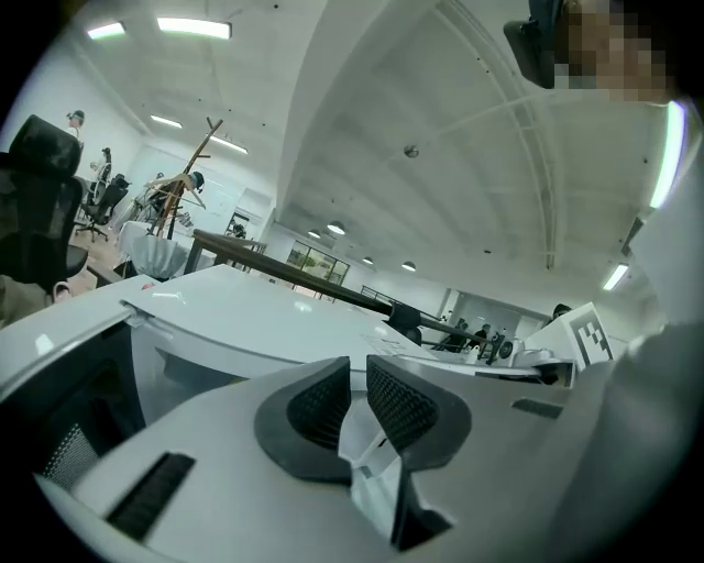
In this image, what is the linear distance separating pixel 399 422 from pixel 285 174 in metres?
2.938

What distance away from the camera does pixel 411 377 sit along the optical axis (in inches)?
2.97

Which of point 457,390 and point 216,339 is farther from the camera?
point 216,339

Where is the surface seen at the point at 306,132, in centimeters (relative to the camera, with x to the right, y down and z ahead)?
(-45.6, -141.0, 126.4)

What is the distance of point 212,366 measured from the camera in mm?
99

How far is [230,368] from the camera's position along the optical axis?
0.105 meters

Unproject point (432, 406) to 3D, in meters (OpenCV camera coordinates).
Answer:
(0.034, 0.054, 0.056)

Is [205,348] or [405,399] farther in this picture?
[205,348]

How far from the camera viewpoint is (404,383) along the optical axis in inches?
2.93

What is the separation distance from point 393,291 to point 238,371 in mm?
6419

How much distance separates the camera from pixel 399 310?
1039mm

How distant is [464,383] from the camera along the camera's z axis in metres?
0.063

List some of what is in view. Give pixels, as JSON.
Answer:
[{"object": "door", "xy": [66, 418]}, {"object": "microwave", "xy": [254, 320]}]

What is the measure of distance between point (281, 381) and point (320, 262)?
6022 millimetres

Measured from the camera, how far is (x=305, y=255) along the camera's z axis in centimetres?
578.4

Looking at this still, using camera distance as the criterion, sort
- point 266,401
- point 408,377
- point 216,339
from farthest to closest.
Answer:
point 216,339 → point 408,377 → point 266,401

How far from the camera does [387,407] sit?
8.6cm

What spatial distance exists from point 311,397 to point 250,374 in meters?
0.079
